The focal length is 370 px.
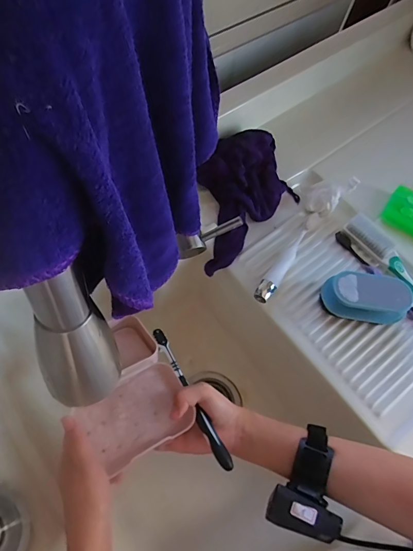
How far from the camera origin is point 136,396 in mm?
419

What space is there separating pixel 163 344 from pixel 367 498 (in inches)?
10.68

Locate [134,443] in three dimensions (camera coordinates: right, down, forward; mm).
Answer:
(-79, 183, 400)

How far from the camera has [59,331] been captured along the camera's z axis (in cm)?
19.4

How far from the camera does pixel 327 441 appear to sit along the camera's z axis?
402 mm

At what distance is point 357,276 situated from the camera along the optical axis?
48.3 centimetres

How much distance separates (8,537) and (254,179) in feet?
1.683

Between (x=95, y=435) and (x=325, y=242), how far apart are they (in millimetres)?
416

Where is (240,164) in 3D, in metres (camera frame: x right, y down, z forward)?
(0.050, -0.162, 0.538)

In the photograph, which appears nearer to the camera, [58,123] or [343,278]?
[58,123]

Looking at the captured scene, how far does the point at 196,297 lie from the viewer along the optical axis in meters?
0.683

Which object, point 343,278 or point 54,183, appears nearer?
point 54,183

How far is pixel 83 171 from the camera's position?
12.2 cm

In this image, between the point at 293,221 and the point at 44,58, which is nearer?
the point at 44,58

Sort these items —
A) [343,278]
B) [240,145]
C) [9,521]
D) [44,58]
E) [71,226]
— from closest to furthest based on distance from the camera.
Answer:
[44,58] < [71,226] < [9,521] < [343,278] < [240,145]

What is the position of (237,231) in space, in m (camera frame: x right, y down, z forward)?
(0.046, -0.066, 0.551)

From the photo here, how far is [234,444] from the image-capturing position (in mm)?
408

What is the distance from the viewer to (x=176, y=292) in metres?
0.694

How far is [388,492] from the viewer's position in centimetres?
34.6

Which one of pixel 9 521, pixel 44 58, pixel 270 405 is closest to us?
pixel 44 58

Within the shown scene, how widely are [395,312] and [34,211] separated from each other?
0.469 metres

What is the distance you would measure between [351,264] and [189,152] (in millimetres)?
392

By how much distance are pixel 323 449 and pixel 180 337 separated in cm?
35.6
